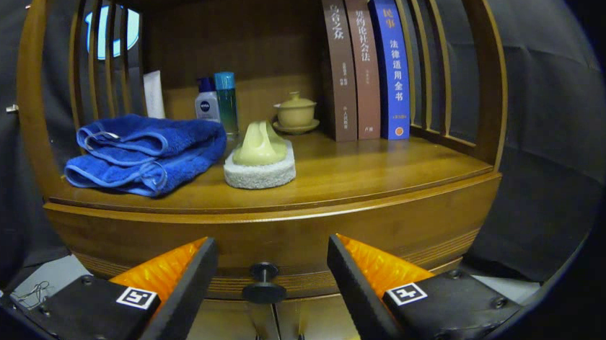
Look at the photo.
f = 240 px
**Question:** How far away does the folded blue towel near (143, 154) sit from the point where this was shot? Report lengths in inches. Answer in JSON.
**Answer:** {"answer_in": 8.3}

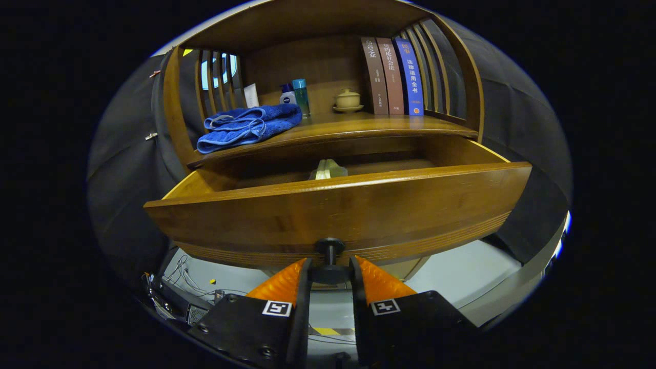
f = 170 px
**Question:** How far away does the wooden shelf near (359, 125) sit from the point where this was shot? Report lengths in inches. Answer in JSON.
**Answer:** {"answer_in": 9.5}

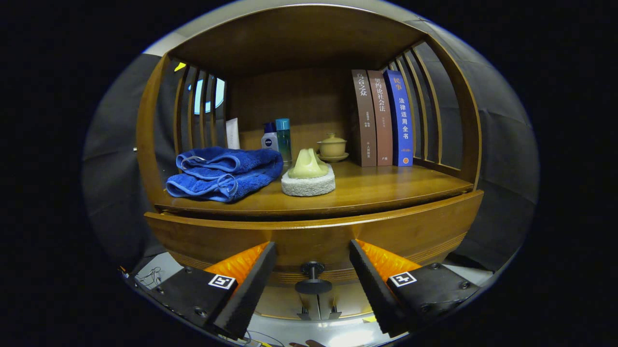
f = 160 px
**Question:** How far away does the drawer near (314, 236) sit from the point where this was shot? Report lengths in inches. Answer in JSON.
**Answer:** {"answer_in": 5.0}

